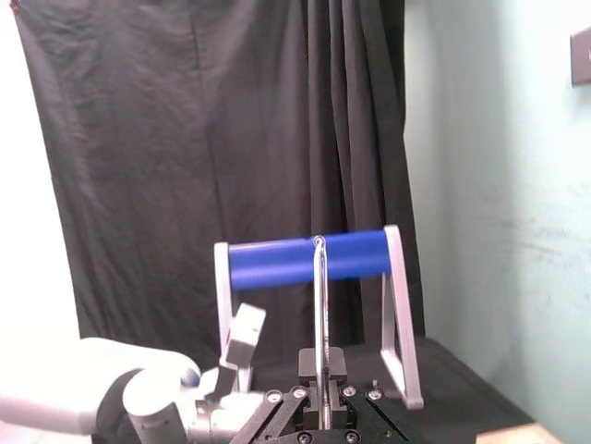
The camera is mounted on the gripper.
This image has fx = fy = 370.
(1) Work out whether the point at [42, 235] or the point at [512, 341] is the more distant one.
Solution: the point at [42, 235]
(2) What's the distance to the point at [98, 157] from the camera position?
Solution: around 4.5 feet
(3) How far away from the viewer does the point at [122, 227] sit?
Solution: around 4.6 feet
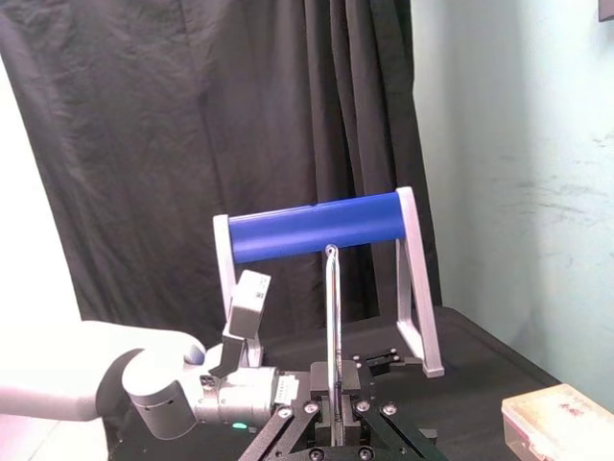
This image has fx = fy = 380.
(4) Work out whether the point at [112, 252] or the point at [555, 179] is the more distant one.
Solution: the point at [112, 252]
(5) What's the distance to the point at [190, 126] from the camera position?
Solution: around 4.1 feet
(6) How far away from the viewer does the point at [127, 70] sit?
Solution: around 4.1 feet
